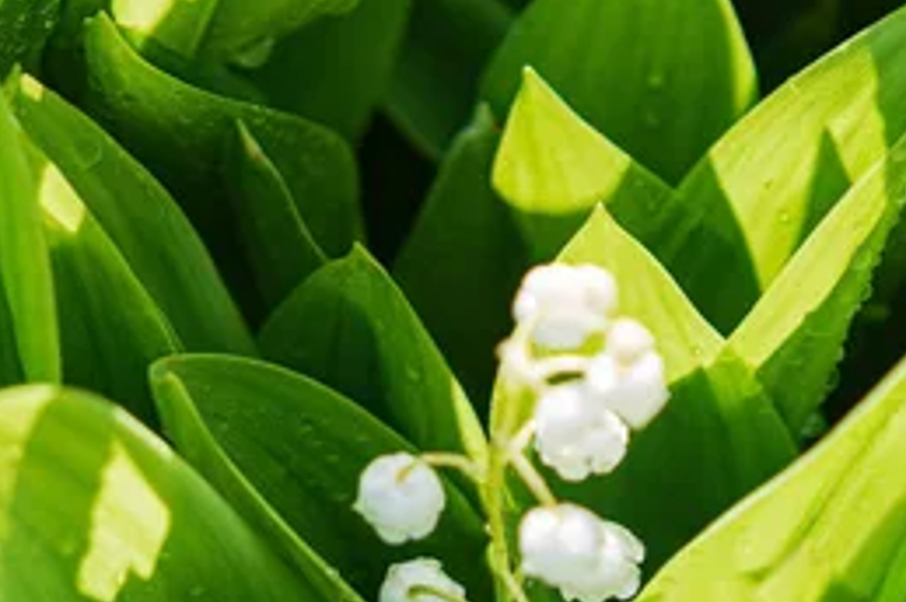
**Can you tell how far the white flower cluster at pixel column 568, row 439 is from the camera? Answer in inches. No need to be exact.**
16 inches.

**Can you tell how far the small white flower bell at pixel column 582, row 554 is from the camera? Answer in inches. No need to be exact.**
16 inches.

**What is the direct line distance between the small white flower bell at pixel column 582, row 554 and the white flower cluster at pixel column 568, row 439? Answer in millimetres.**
12 millimetres.

